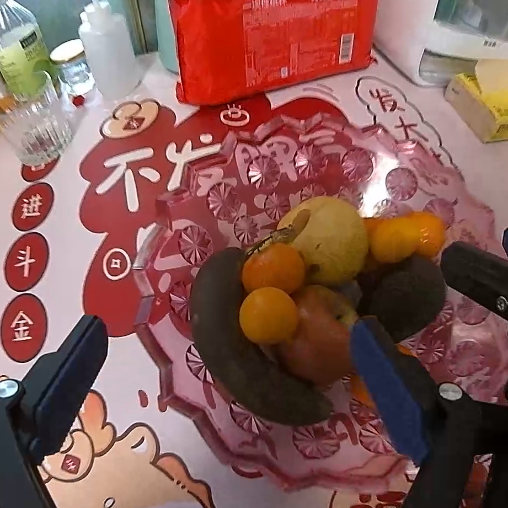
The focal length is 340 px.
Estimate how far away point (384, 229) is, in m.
0.21
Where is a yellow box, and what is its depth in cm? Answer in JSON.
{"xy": [497, 102], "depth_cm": 32.0}
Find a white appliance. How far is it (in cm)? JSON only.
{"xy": [439, 22], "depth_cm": 30.7}
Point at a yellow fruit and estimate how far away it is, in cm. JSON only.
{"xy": [268, 314], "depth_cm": 17.2}
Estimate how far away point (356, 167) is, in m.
0.28
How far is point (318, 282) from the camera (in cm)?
21.4
